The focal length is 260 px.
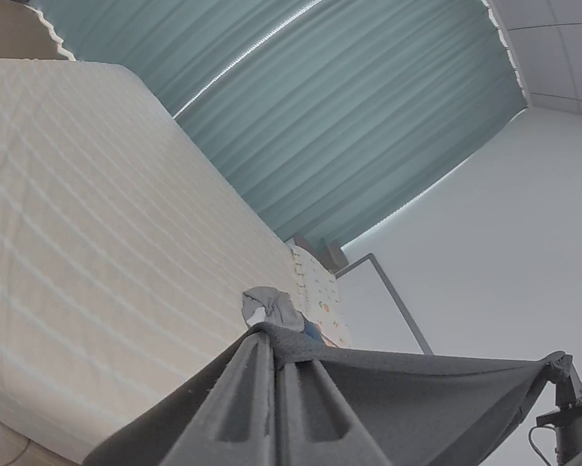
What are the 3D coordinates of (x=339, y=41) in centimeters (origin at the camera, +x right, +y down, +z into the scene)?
(35.2, -128.5, 150.6)

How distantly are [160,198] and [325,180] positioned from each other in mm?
1393

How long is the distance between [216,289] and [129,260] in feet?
1.076

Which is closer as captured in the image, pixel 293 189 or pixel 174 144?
pixel 174 144

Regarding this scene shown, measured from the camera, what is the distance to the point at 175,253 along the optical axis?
30.10 inches

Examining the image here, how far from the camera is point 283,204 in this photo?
2068mm

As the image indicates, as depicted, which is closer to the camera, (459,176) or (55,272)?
(55,272)

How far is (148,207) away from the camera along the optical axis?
0.764 m

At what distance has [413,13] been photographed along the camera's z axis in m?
1.421

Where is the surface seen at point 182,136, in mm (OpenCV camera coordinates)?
(-612, -537, 1348)

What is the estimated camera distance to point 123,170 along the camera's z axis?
28.81 inches

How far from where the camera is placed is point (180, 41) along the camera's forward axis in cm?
139.2

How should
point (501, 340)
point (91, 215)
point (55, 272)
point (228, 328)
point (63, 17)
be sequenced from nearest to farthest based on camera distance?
1. point (55, 272)
2. point (91, 215)
3. point (228, 328)
4. point (501, 340)
5. point (63, 17)

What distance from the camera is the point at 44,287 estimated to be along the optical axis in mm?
357

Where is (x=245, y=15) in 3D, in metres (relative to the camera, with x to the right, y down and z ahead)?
(-0.278, -1.410, 1.362)

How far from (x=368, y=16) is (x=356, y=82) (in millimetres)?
487

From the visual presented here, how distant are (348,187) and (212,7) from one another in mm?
1641

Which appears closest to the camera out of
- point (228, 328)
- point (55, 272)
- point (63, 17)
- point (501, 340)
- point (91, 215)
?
point (55, 272)

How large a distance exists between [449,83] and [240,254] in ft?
6.545

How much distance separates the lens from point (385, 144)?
1.901 meters

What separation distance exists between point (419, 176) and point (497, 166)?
0.639 metres

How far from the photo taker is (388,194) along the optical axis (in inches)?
83.48
